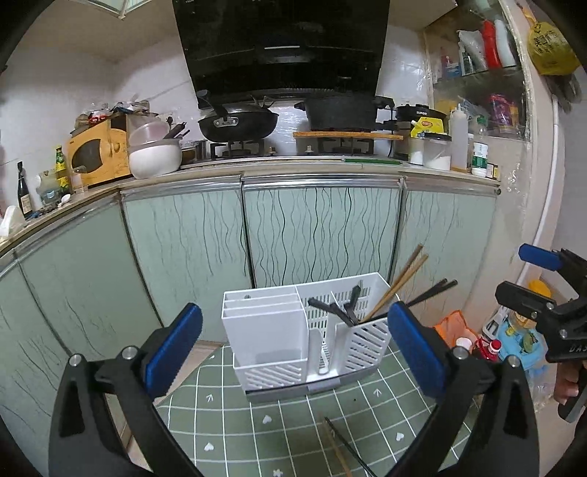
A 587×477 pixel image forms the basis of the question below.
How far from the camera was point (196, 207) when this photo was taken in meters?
0.61

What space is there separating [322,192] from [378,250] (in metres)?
0.25

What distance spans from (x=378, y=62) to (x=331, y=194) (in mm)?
739

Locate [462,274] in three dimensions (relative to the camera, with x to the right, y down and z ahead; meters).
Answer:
(0.648, 0.120, 0.685)

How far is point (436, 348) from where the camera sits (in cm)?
6.8

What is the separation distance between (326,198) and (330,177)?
58 mm

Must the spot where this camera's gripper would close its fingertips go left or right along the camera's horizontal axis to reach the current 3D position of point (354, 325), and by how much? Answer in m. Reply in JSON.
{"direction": "right", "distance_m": 0.077}

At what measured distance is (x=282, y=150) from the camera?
1085 millimetres

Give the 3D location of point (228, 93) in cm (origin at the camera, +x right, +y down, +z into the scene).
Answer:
(-31.9, -73.9, 89.7)

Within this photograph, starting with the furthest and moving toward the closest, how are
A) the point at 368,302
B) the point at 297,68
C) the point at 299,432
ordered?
1. the point at 297,68
2. the point at 368,302
3. the point at 299,432

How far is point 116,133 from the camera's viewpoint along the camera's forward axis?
650 mm

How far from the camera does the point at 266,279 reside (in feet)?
2.32

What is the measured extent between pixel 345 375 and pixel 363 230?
0.42m

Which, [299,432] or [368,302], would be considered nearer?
[299,432]

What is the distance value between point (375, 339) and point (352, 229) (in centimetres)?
38.6

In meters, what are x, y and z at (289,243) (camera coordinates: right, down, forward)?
(-0.012, 0.000, 0.655)

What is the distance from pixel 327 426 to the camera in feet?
0.86

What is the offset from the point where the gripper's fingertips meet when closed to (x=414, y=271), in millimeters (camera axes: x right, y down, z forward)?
(160, 2, 136)

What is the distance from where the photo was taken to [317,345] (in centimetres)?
28.0

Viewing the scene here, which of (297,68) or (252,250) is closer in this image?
(252,250)

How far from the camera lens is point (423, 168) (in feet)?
1.86

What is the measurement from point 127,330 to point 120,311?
7.5cm

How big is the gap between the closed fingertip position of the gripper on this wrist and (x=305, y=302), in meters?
0.21

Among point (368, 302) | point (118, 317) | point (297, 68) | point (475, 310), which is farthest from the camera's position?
point (297, 68)

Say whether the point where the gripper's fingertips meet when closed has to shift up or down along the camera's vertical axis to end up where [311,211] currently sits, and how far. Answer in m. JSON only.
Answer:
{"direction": "up", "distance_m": 0.122}

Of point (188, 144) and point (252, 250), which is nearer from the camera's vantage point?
point (252, 250)

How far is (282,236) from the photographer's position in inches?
25.41
